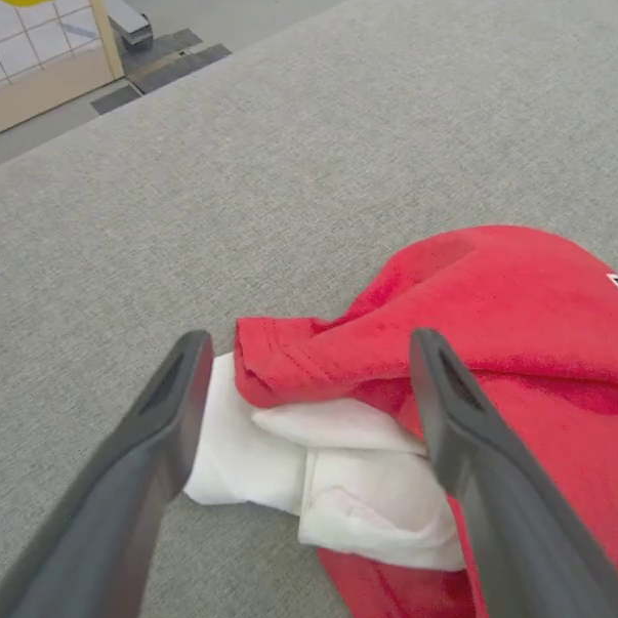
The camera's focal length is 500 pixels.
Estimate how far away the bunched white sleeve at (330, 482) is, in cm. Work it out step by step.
Actual span ≈ 5.0 cm
Endpoints: (307, 545), (361, 402)
Apparent span = √((361 − 307)² + (545 − 402)²) = 153 px
Depth = focal length × actual span ÷ apparent span = 500 × 5.0 ÷ 153 = 16.3 cm
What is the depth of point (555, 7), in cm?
36.9
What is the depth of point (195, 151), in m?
0.280
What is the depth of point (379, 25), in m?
0.350
